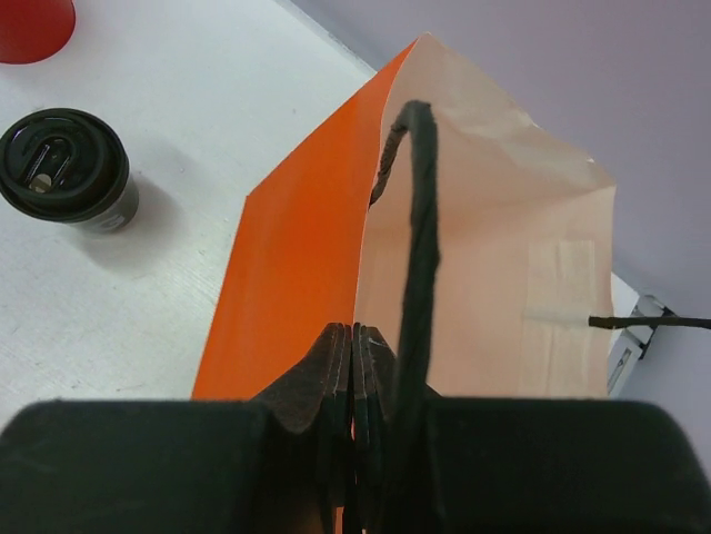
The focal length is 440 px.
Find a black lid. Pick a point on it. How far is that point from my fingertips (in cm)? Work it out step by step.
Where the fingertips would meet: pixel (344, 320), depth ≈ 14.9 cm
Black lid: pixel (62, 158), depth ≈ 31.4 cm
Ahead = object depth − fingertip depth = 31.4 − 14.9 = 16.5 cm
Right of the fingertips ≈ -20.8 cm
Down from the fingertips ≈ -9.6 cm
Straight-line distance = √(ahead² + right² + down²) = √(16.5² + (-20.8)² + (-9.6)²) = 28.2 cm
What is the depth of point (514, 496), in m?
0.03
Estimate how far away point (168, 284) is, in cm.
41.2
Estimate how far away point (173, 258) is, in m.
0.42
